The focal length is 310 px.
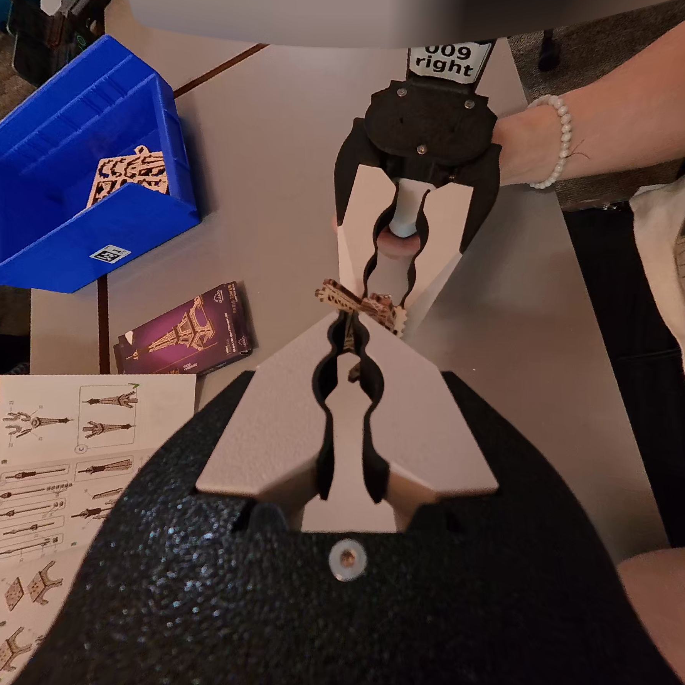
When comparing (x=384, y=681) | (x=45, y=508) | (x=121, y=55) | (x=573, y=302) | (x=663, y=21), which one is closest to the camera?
(x=384, y=681)

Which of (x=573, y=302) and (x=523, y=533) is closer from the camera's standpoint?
(x=523, y=533)

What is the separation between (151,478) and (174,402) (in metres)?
0.346

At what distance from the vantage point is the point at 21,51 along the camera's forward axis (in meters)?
0.491

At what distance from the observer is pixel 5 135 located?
44.7 cm

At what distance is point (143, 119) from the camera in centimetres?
46.6

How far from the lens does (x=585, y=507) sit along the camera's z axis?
0.245m

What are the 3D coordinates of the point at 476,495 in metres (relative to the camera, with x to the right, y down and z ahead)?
(0.028, 0.031, 0.063)

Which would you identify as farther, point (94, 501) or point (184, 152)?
point (184, 152)

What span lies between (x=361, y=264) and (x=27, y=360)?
2.147m

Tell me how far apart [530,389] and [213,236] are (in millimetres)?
411

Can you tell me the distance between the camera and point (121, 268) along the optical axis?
47.1 cm

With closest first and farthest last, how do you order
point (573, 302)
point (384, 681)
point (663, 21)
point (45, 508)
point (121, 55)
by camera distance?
point (384, 681) → point (573, 302) → point (45, 508) → point (121, 55) → point (663, 21)

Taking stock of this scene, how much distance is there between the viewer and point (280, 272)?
14.79 inches

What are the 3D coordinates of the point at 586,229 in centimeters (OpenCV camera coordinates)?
(27.6, -12.8, 34.3)

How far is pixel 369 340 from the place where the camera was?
0.369ft

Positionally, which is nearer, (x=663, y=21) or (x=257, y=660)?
(x=257, y=660)

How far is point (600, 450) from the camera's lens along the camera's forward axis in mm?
246

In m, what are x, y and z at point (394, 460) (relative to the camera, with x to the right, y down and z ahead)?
(0.012, 0.027, 0.069)

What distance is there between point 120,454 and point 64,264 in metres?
0.272

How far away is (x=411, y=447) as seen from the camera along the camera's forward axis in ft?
0.238

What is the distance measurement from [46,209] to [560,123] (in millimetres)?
700

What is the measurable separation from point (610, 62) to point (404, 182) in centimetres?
132.5
